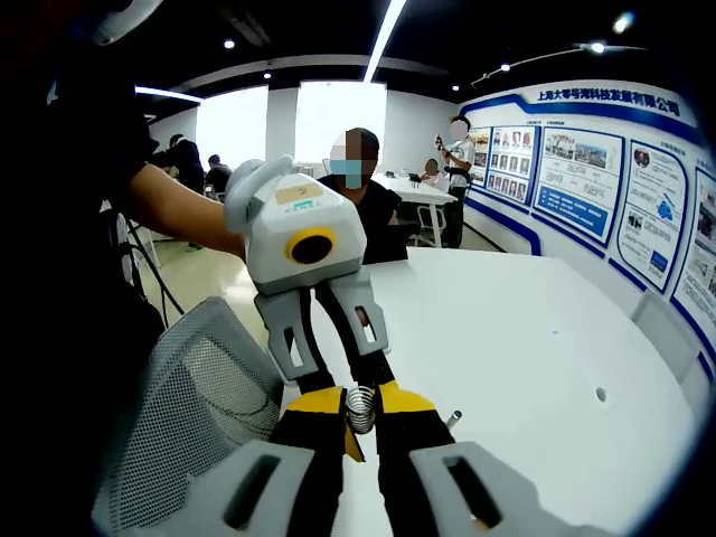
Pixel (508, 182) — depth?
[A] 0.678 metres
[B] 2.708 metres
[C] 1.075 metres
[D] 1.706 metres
B
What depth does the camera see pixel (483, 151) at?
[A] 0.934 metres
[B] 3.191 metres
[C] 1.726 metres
B
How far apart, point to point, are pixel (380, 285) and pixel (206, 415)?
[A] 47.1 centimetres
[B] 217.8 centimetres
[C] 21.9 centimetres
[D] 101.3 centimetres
A
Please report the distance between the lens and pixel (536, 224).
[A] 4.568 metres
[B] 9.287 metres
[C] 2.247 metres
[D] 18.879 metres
C
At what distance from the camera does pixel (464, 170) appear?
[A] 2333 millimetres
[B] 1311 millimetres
A
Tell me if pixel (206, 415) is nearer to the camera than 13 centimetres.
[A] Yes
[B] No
B
